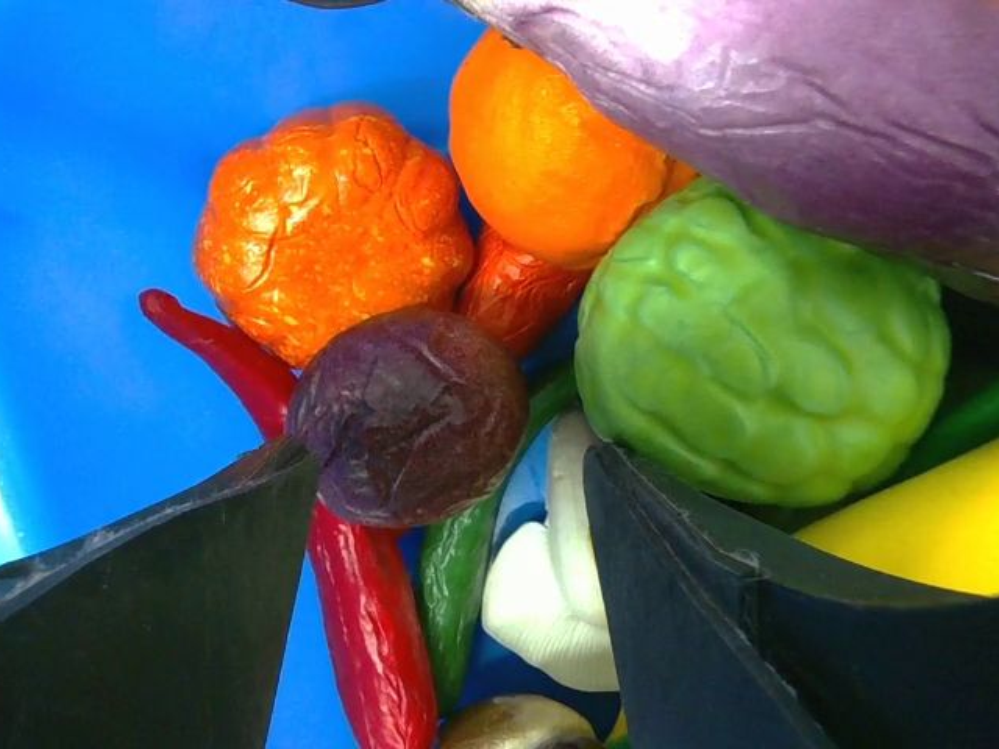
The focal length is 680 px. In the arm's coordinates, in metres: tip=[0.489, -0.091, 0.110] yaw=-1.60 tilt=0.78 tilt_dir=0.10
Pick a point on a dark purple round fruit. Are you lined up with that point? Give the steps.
Dark purple round fruit: at (408, 404)
Spot straight below the gripper: (452, 448)
Offset right in the image ≈ -0.010 m
Offset up in the image ≈ 0.010 m
Image right, in the arm's axes = (cos(yaw), sin(yaw)) = (cos(-1.60), sin(-1.60)) = (-0.029, -1.000)
Image up, in the arm's axes = (-sin(yaw), cos(yaw)) = (1.000, -0.029)
Move = offset right * image right + offset up * image up = -0.010 * (-0.029, -1.000) + 0.010 * (1.000, -0.029) = (0.010, 0.010) m
Goal = tip + move = (0.489, -0.091) + (0.010, 0.010) = (0.499, -0.081) m
Length of the move = sqrt(0.010^2 + 0.010^2) = 0.014 m
Lined up (within 0.02 m)? 0.014 < 0.02, so yes
